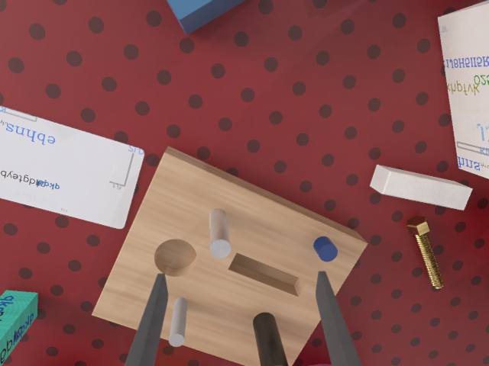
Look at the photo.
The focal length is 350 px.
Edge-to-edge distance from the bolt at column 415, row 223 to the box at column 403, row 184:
0.012 m
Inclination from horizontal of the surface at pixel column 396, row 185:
0 deg
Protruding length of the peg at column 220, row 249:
0.043 m
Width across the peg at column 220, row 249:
0.010 m
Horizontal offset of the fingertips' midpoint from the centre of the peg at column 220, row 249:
0.009 m
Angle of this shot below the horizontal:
73 deg
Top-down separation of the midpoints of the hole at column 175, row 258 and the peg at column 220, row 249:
0.037 m
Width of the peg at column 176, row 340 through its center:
0.008 m
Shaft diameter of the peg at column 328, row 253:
0.012 m
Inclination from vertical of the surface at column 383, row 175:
1 deg
